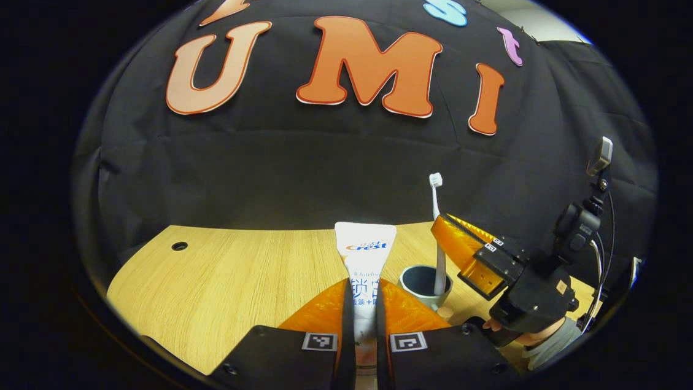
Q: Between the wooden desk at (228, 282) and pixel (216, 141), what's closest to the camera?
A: the wooden desk at (228, 282)
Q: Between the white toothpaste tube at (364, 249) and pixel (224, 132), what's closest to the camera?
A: the white toothpaste tube at (364, 249)
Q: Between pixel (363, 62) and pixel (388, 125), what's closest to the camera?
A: pixel (363, 62)
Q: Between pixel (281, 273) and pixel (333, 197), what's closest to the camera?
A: pixel (281, 273)
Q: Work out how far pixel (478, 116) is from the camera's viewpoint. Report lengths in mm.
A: about 544mm
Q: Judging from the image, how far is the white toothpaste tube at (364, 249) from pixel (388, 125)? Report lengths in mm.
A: about 478mm
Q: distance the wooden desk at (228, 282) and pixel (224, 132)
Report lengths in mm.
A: about 418mm
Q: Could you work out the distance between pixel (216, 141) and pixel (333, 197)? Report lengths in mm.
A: about 396mm
